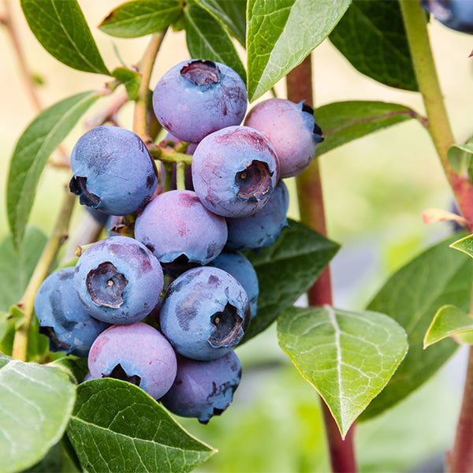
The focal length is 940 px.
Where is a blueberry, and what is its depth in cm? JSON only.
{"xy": [199, 99], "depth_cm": 15.4}
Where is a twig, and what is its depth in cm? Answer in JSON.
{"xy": [41, 274], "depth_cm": 17.0}
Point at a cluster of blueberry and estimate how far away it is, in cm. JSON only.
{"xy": [180, 240], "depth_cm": 15.1}
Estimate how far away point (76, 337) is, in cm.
15.6
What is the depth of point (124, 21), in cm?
17.9
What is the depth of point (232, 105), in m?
0.156
